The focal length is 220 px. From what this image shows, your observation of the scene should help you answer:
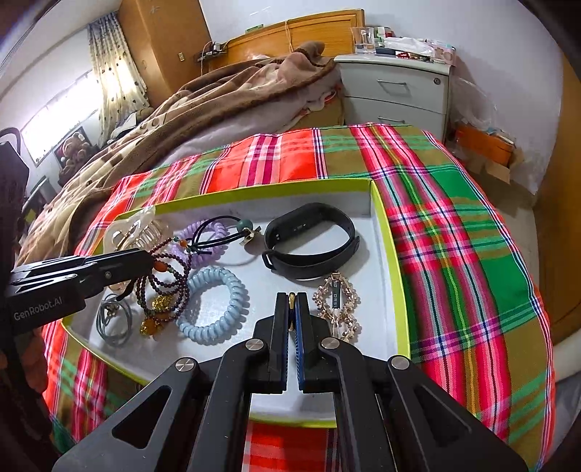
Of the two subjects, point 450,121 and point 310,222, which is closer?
point 310,222

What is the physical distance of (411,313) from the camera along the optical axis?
114 mm

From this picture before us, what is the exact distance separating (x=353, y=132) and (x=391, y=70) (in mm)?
519

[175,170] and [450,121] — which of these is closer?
[175,170]

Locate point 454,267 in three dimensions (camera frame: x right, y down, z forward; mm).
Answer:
(115, 16, 124)

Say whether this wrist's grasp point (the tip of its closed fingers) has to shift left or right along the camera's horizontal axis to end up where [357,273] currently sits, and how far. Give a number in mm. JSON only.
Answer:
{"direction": "right", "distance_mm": 44}

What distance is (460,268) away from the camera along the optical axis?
122 mm

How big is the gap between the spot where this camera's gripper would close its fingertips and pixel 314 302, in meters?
0.015

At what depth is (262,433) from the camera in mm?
89

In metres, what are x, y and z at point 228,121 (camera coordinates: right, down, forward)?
(-0.158, -0.319, 0.506)

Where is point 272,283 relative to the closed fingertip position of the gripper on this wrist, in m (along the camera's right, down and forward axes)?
(-0.012, -0.010, 0.018)

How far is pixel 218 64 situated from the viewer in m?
1.354

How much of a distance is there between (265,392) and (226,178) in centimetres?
22.6

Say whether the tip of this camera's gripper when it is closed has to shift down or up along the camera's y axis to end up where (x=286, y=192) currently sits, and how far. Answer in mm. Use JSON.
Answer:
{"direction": "up", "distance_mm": 76}

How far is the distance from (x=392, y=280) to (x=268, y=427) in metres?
0.105

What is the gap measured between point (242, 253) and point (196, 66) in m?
2.089

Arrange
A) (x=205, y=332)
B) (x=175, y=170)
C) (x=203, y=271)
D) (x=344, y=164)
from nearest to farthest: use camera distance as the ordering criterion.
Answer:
(x=205, y=332)
(x=203, y=271)
(x=344, y=164)
(x=175, y=170)

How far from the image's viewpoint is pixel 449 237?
0.137 meters

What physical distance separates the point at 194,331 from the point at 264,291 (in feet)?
0.181

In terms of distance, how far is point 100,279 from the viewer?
101mm

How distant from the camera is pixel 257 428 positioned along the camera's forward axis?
91 millimetres

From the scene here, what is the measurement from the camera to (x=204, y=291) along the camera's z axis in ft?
0.502

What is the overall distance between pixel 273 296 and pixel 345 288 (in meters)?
0.045

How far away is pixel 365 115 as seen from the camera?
2.255ft

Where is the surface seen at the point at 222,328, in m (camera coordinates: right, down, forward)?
(-0.042, 0.052, 0.129)

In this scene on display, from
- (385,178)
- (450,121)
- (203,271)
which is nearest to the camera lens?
(203,271)

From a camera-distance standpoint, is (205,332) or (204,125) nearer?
(205,332)
